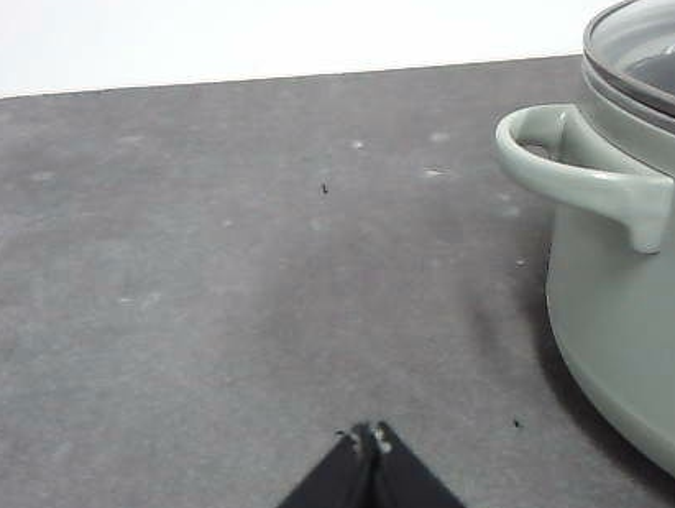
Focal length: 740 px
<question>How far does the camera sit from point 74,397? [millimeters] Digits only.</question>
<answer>341</answer>
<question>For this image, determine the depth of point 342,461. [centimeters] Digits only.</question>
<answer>11.1</answer>
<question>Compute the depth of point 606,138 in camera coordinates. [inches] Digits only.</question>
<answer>9.8</answer>
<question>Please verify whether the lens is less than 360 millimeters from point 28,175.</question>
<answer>No.</answer>
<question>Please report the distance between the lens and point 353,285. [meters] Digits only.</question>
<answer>0.409</answer>
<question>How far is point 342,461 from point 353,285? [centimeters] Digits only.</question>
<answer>29.9</answer>
